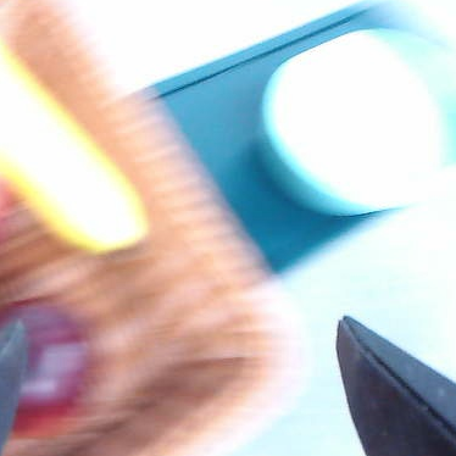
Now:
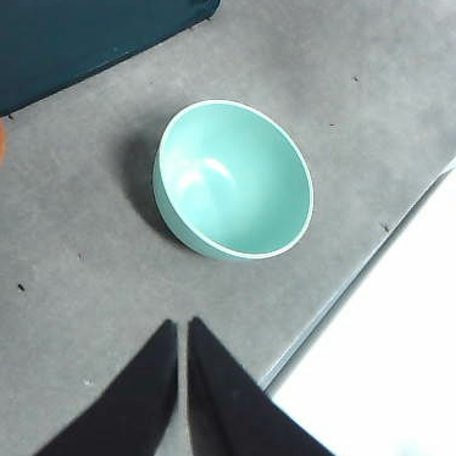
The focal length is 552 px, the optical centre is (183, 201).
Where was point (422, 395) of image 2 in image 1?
out of view
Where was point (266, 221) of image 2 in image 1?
out of view
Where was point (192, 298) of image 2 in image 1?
out of view
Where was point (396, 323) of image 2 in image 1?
out of view
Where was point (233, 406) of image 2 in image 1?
on the gripper
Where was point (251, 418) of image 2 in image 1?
on the gripper
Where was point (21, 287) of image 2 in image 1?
out of view
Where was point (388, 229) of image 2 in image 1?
out of view
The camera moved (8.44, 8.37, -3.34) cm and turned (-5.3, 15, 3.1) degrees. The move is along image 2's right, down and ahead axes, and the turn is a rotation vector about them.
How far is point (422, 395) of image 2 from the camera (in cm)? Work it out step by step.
In image 1: out of view, so can't triangulate
Estimated depth ≈ 44.0 cm
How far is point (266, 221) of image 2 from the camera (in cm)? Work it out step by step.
In image 1: out of view, so can't triangulate
Estimated depth ≈ 41.8 cm
